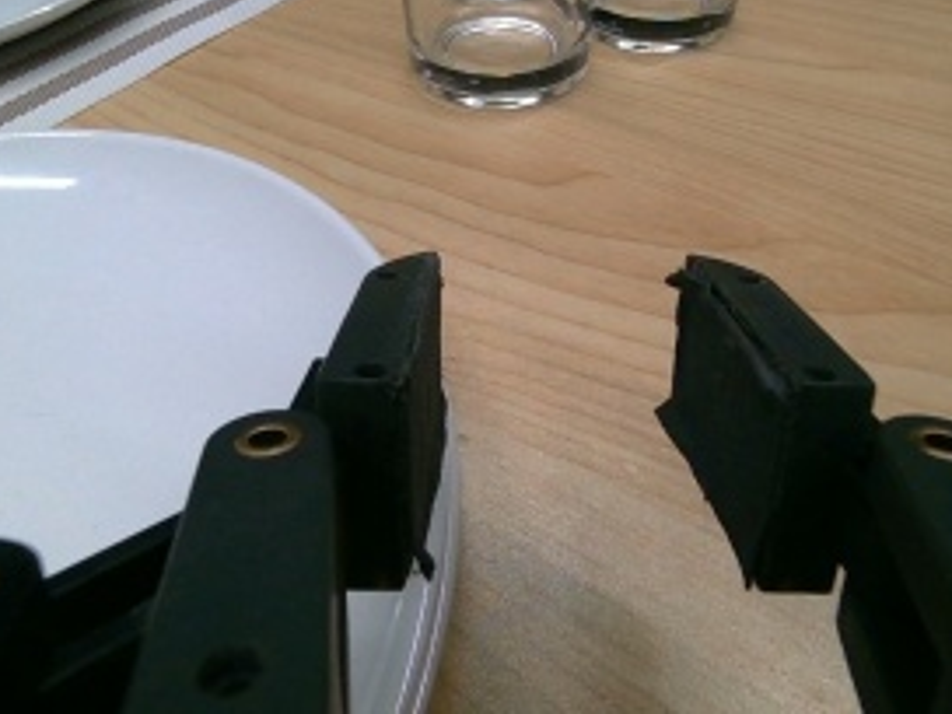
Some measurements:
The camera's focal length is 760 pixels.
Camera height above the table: 4.8 inches
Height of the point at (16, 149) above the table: 0.9 inches
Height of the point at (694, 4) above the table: 0.6 inches
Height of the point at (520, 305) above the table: 0.0 inches
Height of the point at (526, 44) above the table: 0.8 inches
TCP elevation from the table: 1.5 inches
